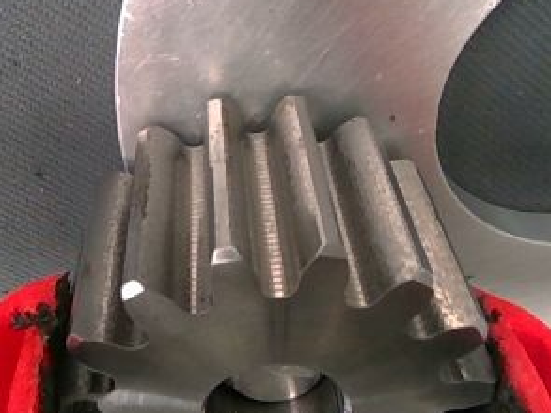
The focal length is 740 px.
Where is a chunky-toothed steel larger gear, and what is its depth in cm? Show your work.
Pixel: (277, 312)
Endpoints: (67, 340), (465, 280)
Span in the image = √((465 − 67)² + (340 − 280)²) = 402 px
Actual span ≈ 4.2 cm
Distance = focal length × actual span / span in the image = 740 × 4.2 / 402 = 7.7 cm
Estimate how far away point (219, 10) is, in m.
0.089
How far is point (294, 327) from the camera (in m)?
0.074
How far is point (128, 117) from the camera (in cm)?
9.6
